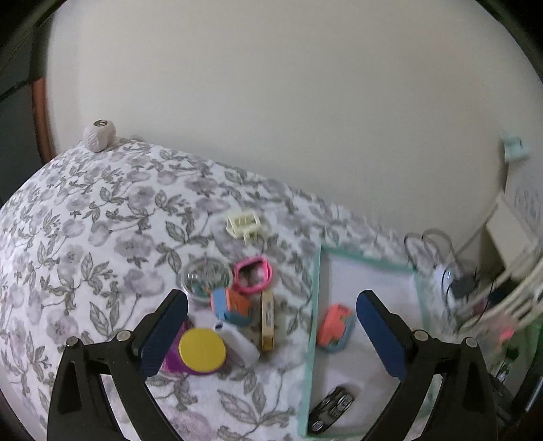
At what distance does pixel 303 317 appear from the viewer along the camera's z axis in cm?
27.3

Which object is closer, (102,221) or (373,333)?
(373,333)

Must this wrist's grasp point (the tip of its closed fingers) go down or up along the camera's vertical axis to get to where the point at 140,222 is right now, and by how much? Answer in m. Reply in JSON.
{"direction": "up", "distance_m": 0.054}

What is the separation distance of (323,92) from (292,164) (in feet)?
0.617

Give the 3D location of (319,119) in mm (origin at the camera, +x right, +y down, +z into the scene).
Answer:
(106, -246, 394)

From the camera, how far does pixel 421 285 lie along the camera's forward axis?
361 mm

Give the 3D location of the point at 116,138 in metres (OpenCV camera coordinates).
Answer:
(-0.500, -0.308, 0.487)

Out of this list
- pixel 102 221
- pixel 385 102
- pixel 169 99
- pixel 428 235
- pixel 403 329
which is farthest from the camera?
pixel 428 235

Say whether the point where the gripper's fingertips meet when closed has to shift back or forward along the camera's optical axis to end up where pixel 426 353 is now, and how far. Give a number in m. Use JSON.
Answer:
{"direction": "back", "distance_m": 0.079}

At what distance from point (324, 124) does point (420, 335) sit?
0.439 meters

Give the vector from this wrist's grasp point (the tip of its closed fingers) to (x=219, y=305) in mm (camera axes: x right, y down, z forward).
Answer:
(-53, 39, 71)

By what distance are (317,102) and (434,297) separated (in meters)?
0.499

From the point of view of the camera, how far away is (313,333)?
0.237 m

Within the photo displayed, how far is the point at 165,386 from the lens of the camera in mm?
168

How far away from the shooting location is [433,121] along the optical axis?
0.996 feet

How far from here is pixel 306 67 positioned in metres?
0.325

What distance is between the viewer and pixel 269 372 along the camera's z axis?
0.697 feet

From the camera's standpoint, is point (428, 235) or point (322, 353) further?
point (428, 235)

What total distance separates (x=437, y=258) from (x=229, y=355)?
1.829 ft

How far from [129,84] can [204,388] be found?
0.769 meters

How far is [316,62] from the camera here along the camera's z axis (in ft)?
1.023

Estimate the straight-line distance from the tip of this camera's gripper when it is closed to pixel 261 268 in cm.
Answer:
18.3

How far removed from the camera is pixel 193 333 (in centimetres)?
16.9

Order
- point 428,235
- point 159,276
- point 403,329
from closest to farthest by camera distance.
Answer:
point 403,329
point 159,276
point 428,235

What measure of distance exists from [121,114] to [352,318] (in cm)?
83.9

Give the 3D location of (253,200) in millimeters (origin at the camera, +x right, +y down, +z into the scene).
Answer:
(-35, -66, 413)

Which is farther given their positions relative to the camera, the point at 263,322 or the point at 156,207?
the point at 156,207
